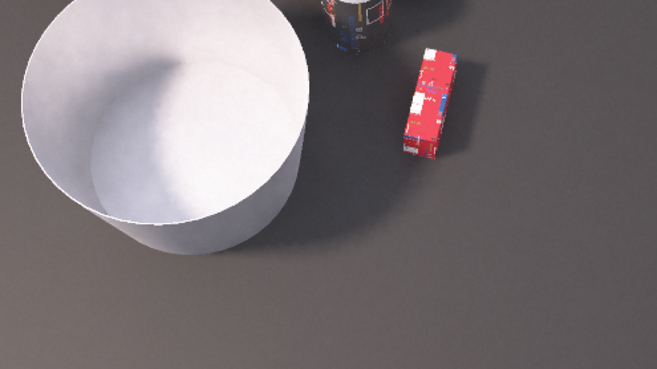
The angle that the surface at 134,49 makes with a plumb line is 8°.
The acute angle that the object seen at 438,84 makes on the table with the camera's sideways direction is 75°.
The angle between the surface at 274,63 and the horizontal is 82°.
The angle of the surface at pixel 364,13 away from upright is 0°.
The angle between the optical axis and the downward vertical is 22°.
